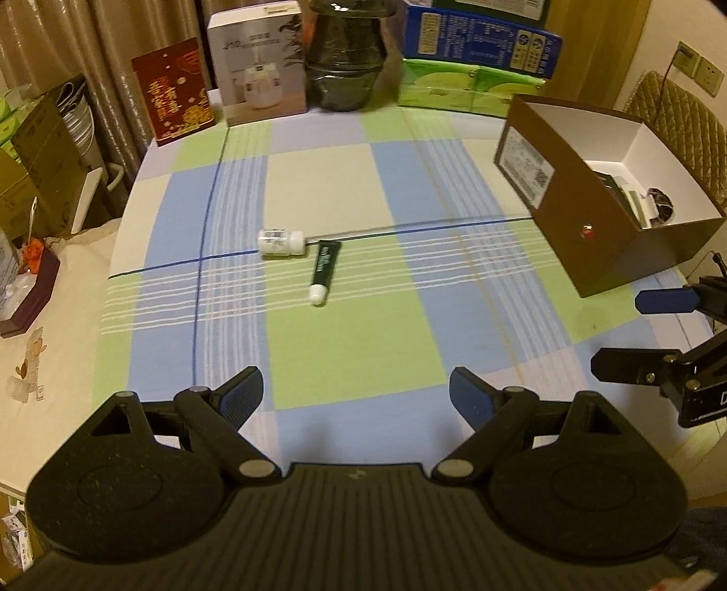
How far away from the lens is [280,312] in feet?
1.018

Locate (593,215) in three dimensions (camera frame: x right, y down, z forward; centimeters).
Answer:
(24.2, -7.4, 27.9)

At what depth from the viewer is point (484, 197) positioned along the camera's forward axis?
1.317 feet

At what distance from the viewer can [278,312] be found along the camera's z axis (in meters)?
0.310

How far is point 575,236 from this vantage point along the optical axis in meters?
0.315

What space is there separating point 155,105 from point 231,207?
235 millimetres

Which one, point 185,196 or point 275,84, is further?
point 275,84

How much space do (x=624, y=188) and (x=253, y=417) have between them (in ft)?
1.799

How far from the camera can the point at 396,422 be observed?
0.255m

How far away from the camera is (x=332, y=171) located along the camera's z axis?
418 mm

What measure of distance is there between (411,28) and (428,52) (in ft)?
0.166

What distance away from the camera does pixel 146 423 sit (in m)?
0.069

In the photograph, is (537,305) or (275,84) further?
(275,84)

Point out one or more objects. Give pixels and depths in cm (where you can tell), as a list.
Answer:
- brown cardboard box (577, 227): 30.8 cm
- red card box (175, 91): 38.9 cm
- dark green tube (324, 271): 32.5 cm
- white appliance box (259, 63): 40.2 cm
- dark wrapped jar (347, 59): 41.3 cm
- padded chair (677, 114)

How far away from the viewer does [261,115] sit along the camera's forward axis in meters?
0.479

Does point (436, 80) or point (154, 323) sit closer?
point (154, 323)

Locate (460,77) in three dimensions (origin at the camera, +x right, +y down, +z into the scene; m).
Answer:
(0.170, -0.346, 0.458)

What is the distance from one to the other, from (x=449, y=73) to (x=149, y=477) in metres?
0.591
